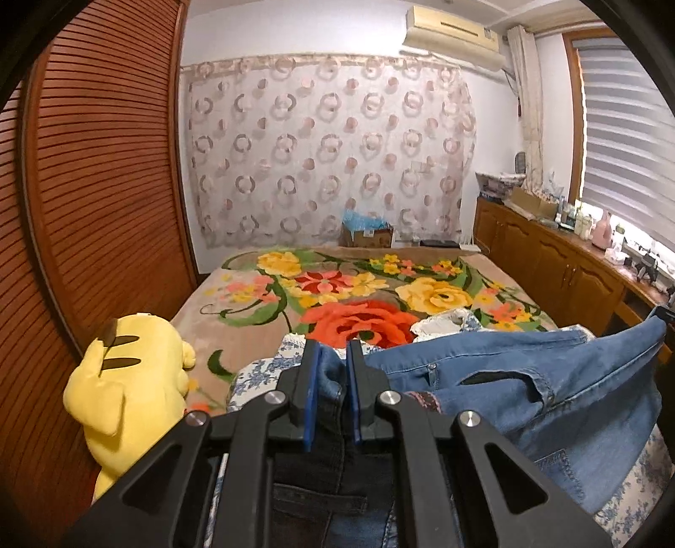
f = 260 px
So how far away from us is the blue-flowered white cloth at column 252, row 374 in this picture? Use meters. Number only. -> 0.315
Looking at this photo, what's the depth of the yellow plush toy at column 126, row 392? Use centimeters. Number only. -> 31.9
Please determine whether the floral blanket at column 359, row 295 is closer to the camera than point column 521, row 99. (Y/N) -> Y
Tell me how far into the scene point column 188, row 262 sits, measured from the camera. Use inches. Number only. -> 40.6
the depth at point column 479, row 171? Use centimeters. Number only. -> 187.0
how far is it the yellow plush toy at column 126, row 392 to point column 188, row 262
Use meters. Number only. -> 0.817
